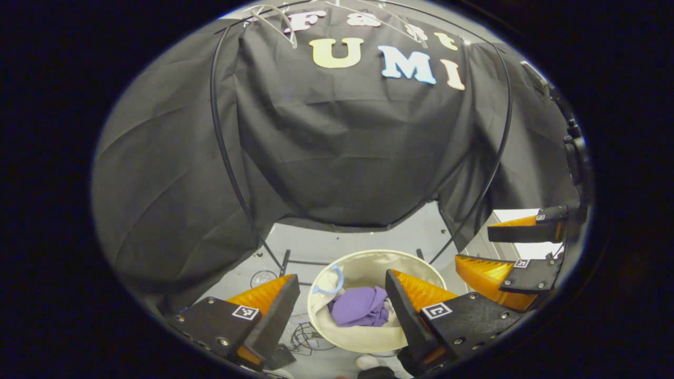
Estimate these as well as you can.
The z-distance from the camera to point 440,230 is 1150 mm.
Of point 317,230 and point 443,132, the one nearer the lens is point 443,132.
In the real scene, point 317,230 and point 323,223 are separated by 75 mm, point to point.
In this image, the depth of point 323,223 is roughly 1202 mm.
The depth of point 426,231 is 1144 mm.
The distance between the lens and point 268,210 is 1134 mm.
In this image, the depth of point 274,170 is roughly 1024 mm.
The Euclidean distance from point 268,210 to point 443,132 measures 1303 mm.
